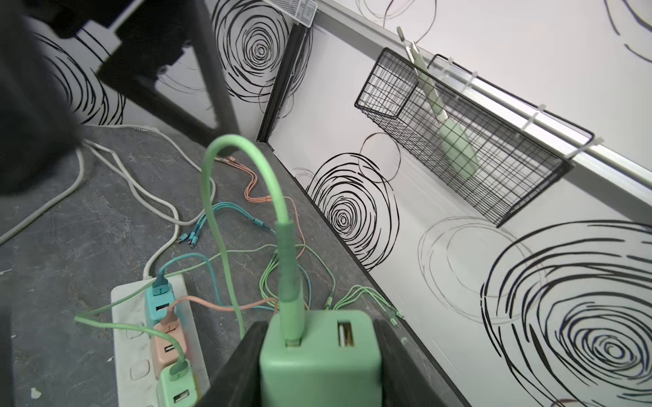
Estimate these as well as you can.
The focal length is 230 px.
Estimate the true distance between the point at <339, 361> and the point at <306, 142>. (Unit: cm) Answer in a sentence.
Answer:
Measured point to point, the point at <339, 361> and the point at <306, 142> are 71.5 centimetres apart.
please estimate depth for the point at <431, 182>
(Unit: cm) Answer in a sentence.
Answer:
From the lens, the point at <431, 182> is about 49.6 centimetres away.
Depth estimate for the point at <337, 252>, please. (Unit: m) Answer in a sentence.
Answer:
The point at <337, 252> sits 0.571 metres from the camera.
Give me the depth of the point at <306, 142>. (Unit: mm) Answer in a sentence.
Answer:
The distance from the camera to the point at <306, 142> is 749 millimetres.
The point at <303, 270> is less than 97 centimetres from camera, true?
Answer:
yep
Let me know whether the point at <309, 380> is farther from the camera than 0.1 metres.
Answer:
nope
